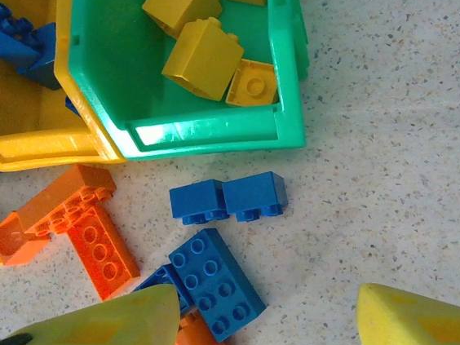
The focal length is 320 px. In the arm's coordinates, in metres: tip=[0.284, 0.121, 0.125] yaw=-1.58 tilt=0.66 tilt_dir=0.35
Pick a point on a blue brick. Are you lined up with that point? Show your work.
Blue brick: at (225, 297)
Spot straight below the gripper: (314, 262)
Error right in the picture ≈ -0.051 m
Error up in the picture ≈ -0.019 m
Picture right, in the arm's axes = (cos(yaw), sin(yaw)) = (cos(-1.58), sin(-1.58)) = (-0.009, -1.000)
Picture up, in the arm's axes = (-sin(yaw), cos(yaw)) = (1.000, -0.009)
Move = error right × picture right + error up × picture up = -0.051 × (-0.009, -1.000) + (-0.019) × (1.000, -0.009) = (-0.019, 0.051) m
Goal = tip + move = (0.284, 0.121) + (-0.019, 0.051) = (0.265, 0.172) m
Length of the move = √((-0.019)² + 0.051²) = 0.054 m
Lined up (within 0.02 m)? 0.054 ≥ 0.02, so no
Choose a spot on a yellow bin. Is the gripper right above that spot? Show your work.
Yellow bin: at (42, 134)
Spot straight below the gripper: (314, 262)
Error right in the picture ≈ -0.174 m
Error up in the picture ≈ 0.085 m
Picture right, in the arm's axes = (cos(yaw), sin(yaw)) = (cos(-1.58), sin(-1.58)) = (-0.009, -1.000)
Picture up, in the arm's axes = (-sin(yaw), cos(yaw)) = (1.000, -0.009)
Move = error right × picture right + error up × picture up = -0.174 × (-0.009, -1.000) + 0.085 × (1.000, -0.009) = (0.087, 0.173) m
Goal = tip + move = (0.284, 0.121) + (0.087, 0.173) = (0.371, 0.294) m
Length of the move = √(0.087² + 0.173²) = 0.194 m
Lined up (within 0.02 m)? 0.194 ≥ 0.02, so no
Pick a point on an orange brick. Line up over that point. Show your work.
Orange brick: at (111, 267)
Spot straight below the gripper: (314, 262)
Error right in the picture ≈ -0.148 m
Error up in the picture ≈ -0.006 m
Picture right, in the arm's axes = (cos(yaw), sin(yaw)) = (cos(-1.58), sin(-1.58)) = (-0.009, -1.000)
Picture up, in the arm's axes = (-sin(yaw), cos(yaw)) = (1.000, -0.009)
Move = error right × picture right + error up × picture up = -0.148 × (-0.009, -1.000) + (-0.006) × (1.000, -0.009) = (-0.005, 0.148) m
Goal = tip + move = (0.284, 0.121) + (-0.005, 0.148) = (0.279, 0.269) m
Length of the move = √((-0.005)² + 0.148²) = 0.148 m
Lined up already (within 0.02 m)? 0.148 ≥ 0.02, so no
